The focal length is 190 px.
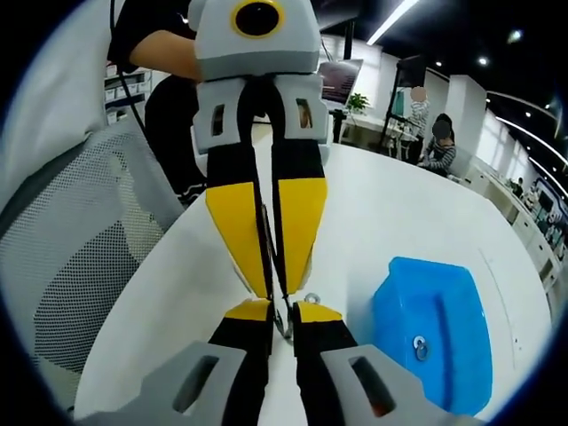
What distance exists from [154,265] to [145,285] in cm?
2.7

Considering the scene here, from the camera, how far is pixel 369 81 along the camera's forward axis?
118.25 inches

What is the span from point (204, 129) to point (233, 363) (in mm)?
103

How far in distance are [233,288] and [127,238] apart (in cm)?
16.3

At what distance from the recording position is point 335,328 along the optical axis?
0.236 feet

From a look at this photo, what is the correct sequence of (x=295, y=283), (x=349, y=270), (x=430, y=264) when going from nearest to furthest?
(x=295, y=283), (x=430, y=264), (x=349, y=270)

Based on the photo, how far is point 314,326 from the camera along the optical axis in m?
0.07

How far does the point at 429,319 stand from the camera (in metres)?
0.14

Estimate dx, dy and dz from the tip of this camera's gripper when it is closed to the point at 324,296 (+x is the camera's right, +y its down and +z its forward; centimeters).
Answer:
(3.4, 1.5, 4.0)

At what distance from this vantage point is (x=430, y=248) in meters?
0.23

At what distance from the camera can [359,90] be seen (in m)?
3.18

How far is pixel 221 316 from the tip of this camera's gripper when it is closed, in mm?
65

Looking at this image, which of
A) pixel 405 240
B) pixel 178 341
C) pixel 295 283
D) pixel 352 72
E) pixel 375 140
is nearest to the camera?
pixel 295 283

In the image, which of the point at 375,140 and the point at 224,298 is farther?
the point at 375,140

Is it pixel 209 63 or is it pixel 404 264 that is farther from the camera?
pixel 404 264

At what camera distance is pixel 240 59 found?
0.259 feet

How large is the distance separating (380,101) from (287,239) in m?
4.51

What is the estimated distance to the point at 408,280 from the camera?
14.6cm

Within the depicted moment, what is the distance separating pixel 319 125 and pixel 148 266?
0.691ft

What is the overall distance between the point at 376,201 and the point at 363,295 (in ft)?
0.69

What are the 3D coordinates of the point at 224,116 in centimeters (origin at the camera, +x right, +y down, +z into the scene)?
(-3.1, -5.2, 8.4)

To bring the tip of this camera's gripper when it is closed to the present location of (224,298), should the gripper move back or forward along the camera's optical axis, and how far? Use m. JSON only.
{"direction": "forward", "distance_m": 0.028}

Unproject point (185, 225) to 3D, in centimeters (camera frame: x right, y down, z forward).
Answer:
(-12.9, 1.2, 22.1)

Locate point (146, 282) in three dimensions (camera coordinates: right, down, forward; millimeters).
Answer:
(-143, 69, 147)

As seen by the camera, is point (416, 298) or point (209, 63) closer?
point (209, 63)

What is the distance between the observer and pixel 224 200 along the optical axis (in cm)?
7.1

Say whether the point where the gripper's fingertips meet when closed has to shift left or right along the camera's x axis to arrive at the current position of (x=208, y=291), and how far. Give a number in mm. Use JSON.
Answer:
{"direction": "left", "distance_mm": 76}
